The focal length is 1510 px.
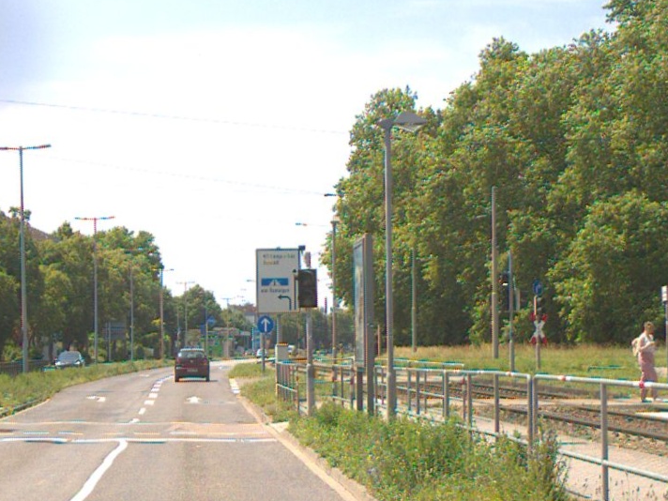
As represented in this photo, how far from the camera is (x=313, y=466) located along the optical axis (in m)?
19.2

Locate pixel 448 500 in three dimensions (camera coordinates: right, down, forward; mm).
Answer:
(921, 1911, 12122)

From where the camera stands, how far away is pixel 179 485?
16.2 meters

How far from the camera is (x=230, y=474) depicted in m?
18.2

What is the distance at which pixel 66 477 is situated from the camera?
57.5ft

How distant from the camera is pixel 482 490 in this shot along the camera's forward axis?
1218 centimetres

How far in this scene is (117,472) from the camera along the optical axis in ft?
59.5

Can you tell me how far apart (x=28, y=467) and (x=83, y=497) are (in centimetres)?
437

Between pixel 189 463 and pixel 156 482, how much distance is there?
2.94m

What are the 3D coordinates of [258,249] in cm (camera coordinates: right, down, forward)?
(-257, -4, 5100)

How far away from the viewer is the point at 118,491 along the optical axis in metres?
15.7

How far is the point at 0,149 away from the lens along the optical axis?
5659 centimetres

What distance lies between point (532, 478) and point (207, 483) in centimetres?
608

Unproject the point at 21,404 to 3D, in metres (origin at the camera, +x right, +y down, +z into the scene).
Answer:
(-7.97, 3.74, 38.03)

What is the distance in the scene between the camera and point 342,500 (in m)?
14.7
